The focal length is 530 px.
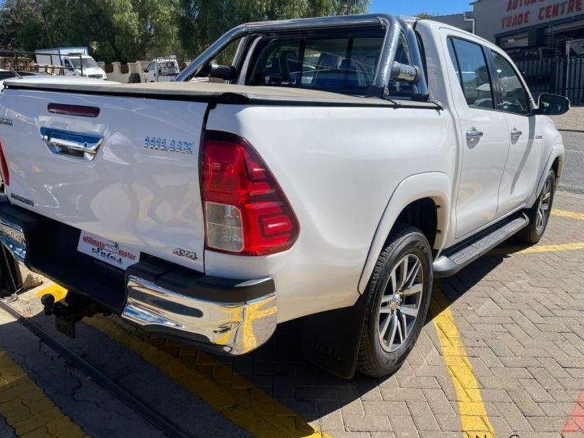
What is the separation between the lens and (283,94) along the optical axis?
2406mm

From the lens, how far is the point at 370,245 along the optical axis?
2.56 m

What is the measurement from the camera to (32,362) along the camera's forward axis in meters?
3.29

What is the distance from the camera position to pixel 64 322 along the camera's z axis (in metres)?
2.85

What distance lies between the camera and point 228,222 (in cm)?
204

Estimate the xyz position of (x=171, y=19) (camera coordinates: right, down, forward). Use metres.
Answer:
(-8.39, -13.83, 36.55)

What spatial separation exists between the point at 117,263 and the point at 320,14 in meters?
25.8

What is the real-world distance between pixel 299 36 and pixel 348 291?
2.38 meters

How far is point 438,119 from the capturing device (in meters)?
3.15

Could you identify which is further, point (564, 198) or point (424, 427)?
point (564, 198)

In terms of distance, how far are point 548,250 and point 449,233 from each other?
257 cm

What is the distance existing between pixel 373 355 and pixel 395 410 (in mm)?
307

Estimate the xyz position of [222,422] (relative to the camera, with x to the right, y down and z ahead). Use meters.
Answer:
(-0.36, 1.05, 2.75)

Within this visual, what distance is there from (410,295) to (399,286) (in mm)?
170

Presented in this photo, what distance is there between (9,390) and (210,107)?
2.16 m

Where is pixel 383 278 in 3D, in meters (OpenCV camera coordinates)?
(0.47, 0.30, 2.73)

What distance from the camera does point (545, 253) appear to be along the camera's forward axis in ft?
17.6

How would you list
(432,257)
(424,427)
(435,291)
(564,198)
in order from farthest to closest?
1. (564,198)
2. (435,291)
3. (432,257)
4. (424,427)

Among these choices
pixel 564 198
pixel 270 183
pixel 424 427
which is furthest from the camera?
pixel 564 198

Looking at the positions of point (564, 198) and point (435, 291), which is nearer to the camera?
point (435, 291)

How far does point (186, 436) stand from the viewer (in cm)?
260

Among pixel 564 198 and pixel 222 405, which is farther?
pixel 564 198

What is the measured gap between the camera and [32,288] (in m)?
4.32
